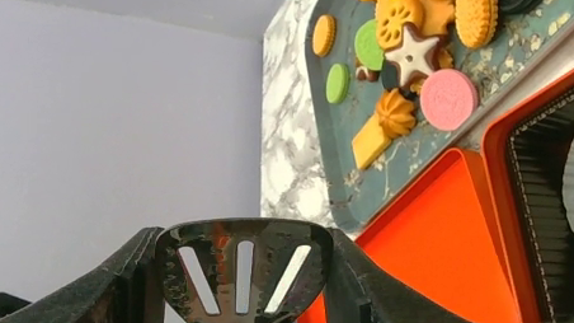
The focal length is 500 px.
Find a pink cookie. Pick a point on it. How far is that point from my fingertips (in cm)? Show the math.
Where the fingertips would meet: at (248, 243), depth ≈ 14.9 cm
Pink cookie: at (448, 97), depth ≈ 35.3 cm
Ahead = object depth - fingertip depth = 35.3 - 14.9 = 20.4 cm
Right of the fingertips ≈ 13.4 cm
Down from the fingertips ≈ -7.7 cm
Straight-line distance = √(ahead² + right² + down²) = √(20.4² + 13.4² + (-7.7)²) = 25.6 cm
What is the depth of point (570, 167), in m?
0.251
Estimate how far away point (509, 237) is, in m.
0.243
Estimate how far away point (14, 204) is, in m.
0.733
